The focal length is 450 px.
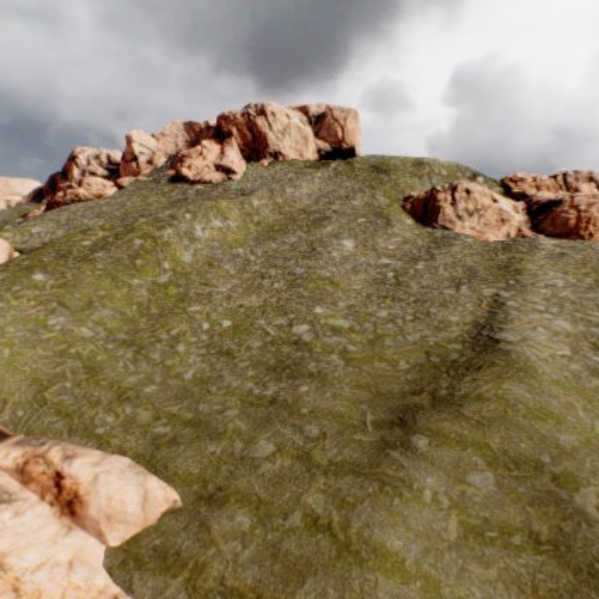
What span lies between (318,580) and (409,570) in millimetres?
2732

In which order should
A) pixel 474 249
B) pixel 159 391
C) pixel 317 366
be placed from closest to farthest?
pixel 159 391 → pixel 317 366 → pixel 474 249

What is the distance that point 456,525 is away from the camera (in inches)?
581

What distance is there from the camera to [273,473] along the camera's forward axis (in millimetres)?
17688

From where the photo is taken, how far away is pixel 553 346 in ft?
83.1

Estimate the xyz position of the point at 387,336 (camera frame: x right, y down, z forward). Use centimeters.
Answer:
(573, 243, 2956)

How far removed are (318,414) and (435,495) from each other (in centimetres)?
706

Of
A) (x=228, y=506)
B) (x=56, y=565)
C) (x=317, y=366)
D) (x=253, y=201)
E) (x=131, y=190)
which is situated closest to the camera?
(x=56, y=565)

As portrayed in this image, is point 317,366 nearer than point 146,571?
No

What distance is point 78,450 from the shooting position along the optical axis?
16.8 metres

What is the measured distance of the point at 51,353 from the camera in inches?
1051

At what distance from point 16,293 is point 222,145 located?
5614 cm

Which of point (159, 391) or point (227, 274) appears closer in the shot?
point (159, 391)

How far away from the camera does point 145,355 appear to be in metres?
28.6

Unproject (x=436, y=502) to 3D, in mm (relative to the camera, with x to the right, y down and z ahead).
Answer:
(4730, 7025, 15583)

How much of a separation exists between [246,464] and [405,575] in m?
7.66

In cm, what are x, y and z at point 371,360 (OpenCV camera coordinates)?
(425, 361, 2663)

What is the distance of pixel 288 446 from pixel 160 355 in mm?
12978

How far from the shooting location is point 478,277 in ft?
123

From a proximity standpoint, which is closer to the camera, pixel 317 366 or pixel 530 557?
pixel 530 557

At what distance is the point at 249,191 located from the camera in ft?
218

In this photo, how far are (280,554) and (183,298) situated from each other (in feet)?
83.1

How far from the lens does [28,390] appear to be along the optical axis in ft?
77.3
